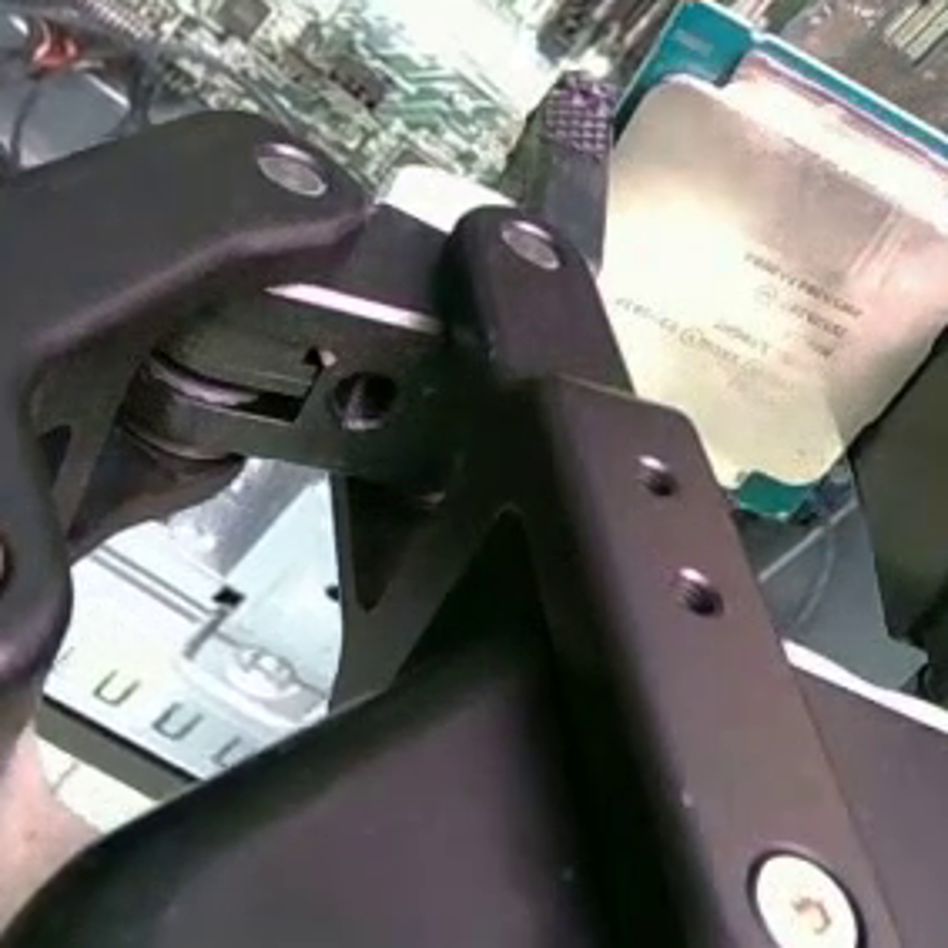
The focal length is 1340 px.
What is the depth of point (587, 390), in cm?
9.3
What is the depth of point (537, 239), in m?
0.11
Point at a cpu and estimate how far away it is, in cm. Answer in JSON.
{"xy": [808, 279], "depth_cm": 14.4}
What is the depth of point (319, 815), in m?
0.06
